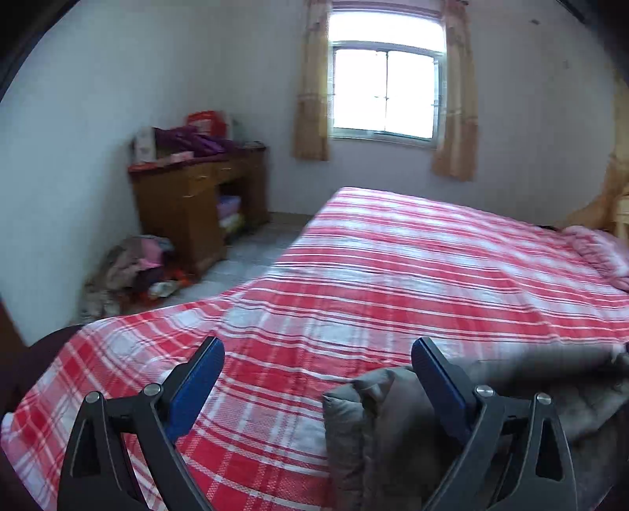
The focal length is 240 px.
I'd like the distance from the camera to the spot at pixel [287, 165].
83.4 inches
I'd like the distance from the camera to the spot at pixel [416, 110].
65.6 inches
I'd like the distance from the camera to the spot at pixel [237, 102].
73.8 inches
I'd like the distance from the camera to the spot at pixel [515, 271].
21.1 inches
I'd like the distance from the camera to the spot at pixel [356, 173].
79.5 inches
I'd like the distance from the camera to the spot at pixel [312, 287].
18.0 inches
